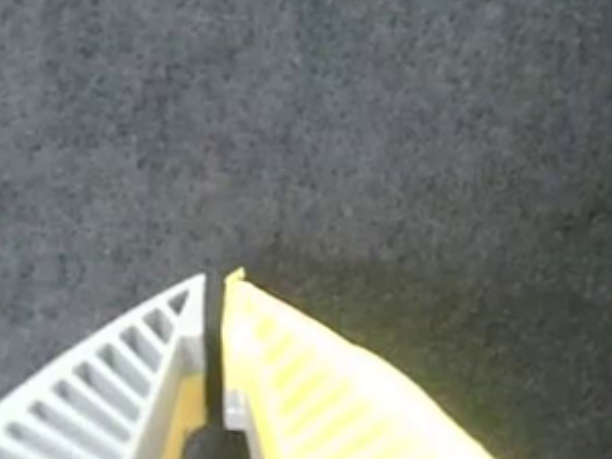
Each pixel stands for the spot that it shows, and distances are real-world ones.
how far between the point at (370, 143) and the point at (43, 54)
Reply in plain English.

I get 0.049m.

Let me know the depth of the point at (313, 370). Reply in plain English.

That's 0.105m.

please estimate depth for the point at (337, 107)
Reply in plain English.

Close to 0.135m.

